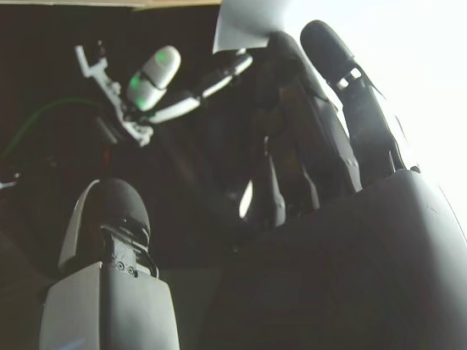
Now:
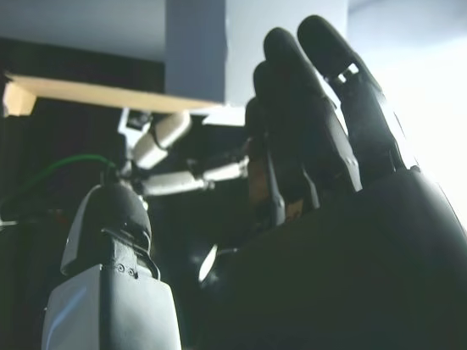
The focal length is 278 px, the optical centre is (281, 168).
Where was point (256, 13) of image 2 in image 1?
out of view
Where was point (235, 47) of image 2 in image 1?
out of view
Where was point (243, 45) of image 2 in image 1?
out of view
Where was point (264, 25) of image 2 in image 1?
out of view
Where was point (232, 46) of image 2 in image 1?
out of view
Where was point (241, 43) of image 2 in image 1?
out of view
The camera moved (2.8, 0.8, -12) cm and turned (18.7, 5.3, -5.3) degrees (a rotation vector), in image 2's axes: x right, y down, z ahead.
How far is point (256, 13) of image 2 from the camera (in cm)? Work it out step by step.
Match in image 1: out of view, so can't triangulate
Estimated depth ≈ 24.0 cm
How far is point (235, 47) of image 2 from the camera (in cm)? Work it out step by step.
Match in image 1: out of view, so can't triangulate
Estimated depth ≈ 23.2 cm
